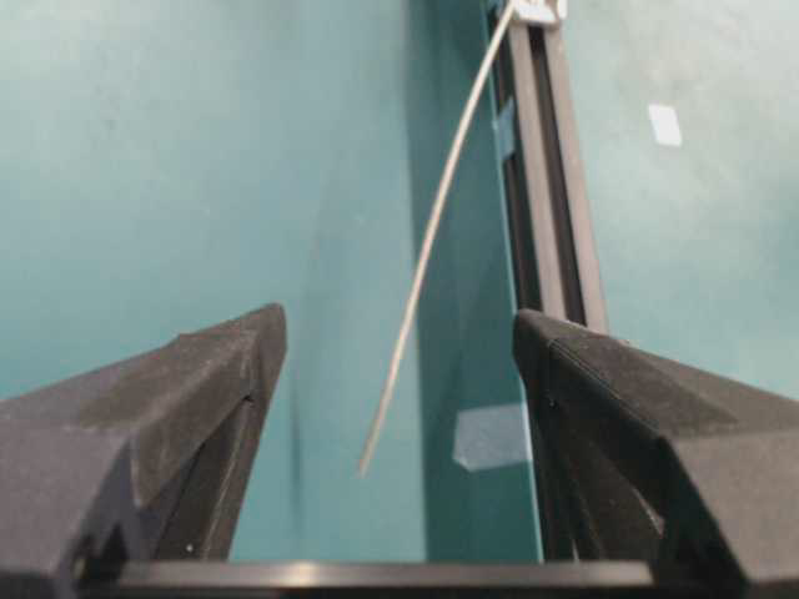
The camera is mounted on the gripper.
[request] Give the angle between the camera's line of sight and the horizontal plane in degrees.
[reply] about 61 degrees
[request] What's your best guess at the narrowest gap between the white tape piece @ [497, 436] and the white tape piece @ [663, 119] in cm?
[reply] about 13.1 cm
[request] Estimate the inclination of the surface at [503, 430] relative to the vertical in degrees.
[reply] about 87 degrees
